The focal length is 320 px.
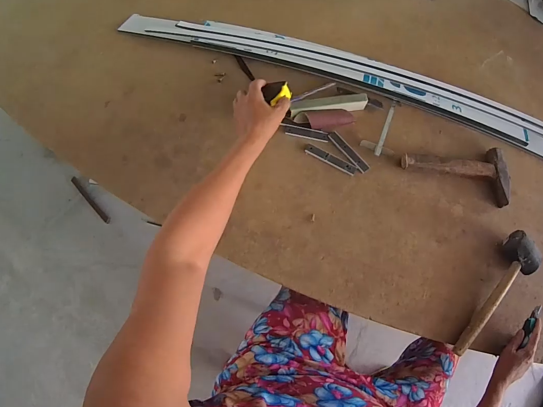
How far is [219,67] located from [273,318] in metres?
0.486

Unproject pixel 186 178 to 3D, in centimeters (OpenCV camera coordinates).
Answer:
(-15.1, -4.1, 55.0)

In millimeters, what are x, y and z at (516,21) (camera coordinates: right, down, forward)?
(809, -594, 691)

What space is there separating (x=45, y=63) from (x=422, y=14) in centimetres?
102.3

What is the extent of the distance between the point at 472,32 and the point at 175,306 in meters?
0.943

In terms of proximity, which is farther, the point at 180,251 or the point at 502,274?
the point at 502,274

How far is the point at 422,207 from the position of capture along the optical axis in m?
0.526

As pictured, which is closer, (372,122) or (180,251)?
(180,251)

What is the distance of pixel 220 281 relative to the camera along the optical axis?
3.320ft

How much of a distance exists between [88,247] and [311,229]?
0.933 meters

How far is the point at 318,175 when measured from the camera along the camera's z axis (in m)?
0.546

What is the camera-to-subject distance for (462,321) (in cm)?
46.1

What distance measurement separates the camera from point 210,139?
568 mm

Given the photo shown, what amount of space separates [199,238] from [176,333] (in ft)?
0.464

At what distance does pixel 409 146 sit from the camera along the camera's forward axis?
560 millimetres

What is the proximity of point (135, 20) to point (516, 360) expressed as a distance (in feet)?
3.495

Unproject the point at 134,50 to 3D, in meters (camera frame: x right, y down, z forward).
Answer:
(-0.318, -0.328, 0.605)

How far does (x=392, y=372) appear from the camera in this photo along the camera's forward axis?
52.3 centimetres

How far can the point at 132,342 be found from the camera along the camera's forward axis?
8.88 inches

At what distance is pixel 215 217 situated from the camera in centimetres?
41.0
